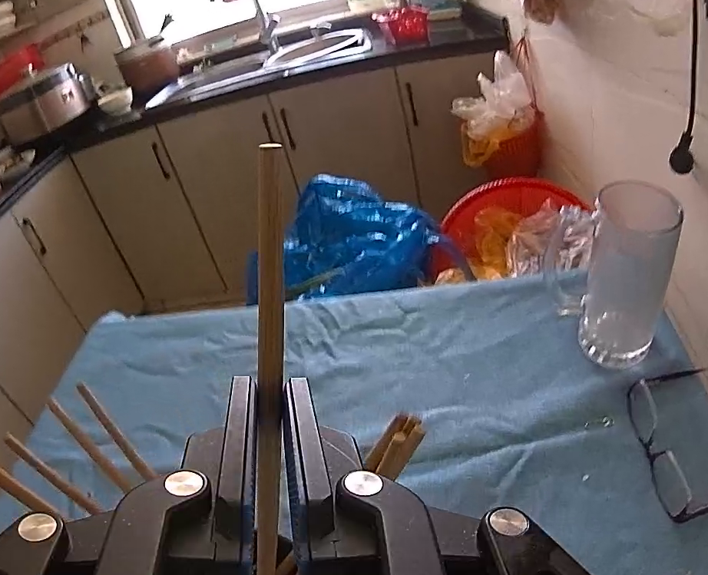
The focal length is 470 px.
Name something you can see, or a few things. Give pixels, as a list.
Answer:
- glass mug [627, 275]

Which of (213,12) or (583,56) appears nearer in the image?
(583,56)

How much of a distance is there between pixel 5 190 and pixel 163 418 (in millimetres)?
1087

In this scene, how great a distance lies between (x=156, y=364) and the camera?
49.9cm

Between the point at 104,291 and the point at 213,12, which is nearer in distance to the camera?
the point at 104,291

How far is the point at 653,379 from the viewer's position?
36.2 centimetres

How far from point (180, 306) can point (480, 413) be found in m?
1.57

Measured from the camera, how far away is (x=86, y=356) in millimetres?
526

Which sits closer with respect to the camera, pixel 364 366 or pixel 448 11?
pixel 364 366

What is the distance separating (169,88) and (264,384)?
167.1 cm

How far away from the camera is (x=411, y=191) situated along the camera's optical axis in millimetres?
1427

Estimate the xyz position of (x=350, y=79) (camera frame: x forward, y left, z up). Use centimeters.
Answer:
(121.5, -0.7, 57.0)

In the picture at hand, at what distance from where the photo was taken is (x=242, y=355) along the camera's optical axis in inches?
19.28

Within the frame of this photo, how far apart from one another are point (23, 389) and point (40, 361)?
10.9 centimetres

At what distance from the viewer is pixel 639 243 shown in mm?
320

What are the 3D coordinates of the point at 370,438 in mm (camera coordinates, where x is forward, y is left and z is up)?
(387, -17, -128)

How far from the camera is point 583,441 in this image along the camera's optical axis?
1.129ft

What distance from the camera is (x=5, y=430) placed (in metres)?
0.94
